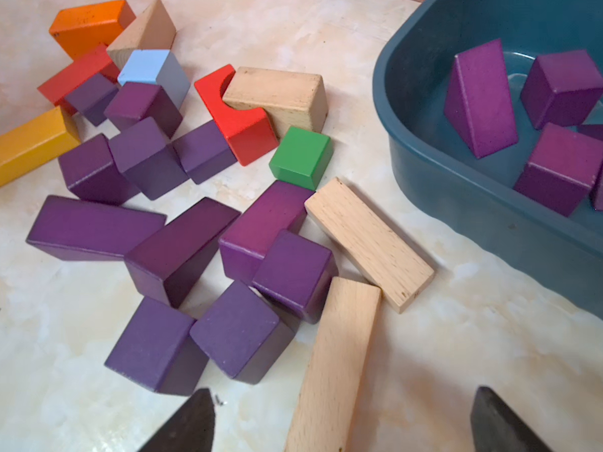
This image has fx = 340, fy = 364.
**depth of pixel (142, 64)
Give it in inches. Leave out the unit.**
9.9

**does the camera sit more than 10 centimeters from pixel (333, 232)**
Yep.

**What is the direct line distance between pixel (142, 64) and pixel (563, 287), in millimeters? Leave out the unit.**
288

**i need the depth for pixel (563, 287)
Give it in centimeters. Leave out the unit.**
14.3

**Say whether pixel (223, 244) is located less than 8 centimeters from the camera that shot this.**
Nope.

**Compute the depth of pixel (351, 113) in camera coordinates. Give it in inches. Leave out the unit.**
9.2

